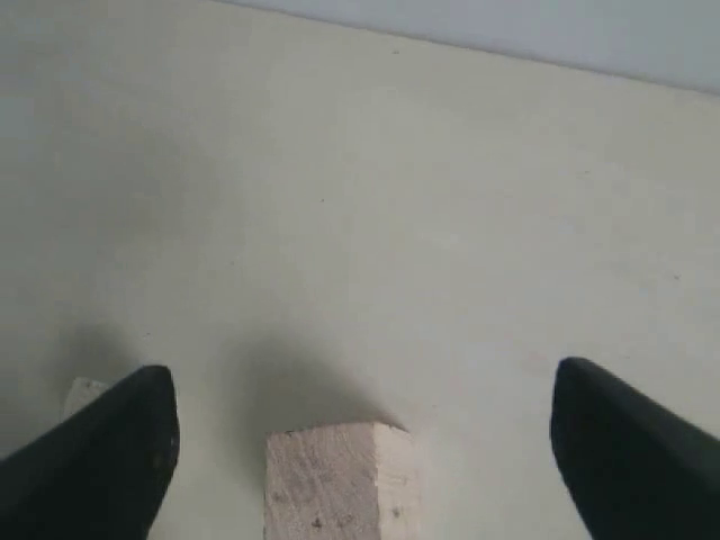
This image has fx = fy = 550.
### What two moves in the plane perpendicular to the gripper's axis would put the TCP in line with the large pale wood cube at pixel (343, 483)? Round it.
1cm to the left / 9cm down

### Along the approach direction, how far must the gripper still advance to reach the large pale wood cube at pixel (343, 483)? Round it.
About 7cm

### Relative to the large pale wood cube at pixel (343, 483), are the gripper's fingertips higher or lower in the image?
Higher

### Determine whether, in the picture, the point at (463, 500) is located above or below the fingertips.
Below

